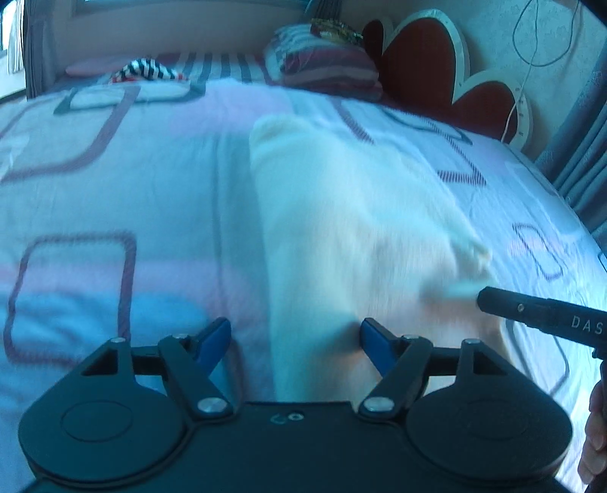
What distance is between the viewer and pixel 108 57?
110.1 cm

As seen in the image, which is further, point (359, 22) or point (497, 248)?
point (359, 22)

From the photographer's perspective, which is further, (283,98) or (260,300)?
(283,98)

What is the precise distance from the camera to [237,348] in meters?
0.151

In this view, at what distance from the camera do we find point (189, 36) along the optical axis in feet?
4.209

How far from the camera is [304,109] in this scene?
0.377 meters

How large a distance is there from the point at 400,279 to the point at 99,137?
34.2 centimetres

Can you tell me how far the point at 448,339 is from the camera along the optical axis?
0.588ft

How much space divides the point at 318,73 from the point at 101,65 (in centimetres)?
122.8

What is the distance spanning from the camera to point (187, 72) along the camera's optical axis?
1097 mm

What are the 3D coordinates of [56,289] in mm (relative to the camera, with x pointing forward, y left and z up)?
(138, 162, -21)

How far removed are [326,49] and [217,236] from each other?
1295 mm

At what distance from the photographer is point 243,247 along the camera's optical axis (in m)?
0.197

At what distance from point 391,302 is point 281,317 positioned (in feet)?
0.240

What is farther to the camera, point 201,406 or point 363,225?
point 363,225

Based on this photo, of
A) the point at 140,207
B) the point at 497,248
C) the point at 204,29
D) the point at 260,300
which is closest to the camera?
the point at 260,300

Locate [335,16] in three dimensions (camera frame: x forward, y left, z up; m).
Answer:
(1.339, -0.251, 1.595)

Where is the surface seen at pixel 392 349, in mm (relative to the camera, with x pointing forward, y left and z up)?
(106, -39, -37)

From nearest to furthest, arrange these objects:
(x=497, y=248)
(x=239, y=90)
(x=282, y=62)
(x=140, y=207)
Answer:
(x=140, y=207) < (x=497, y=248) < (x=239, y=90) < (x=282, y=62)

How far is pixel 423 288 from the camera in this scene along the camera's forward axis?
182 mm

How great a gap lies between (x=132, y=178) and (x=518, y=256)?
1.501ft

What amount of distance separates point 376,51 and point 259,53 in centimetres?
75.4

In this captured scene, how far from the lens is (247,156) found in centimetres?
26.8
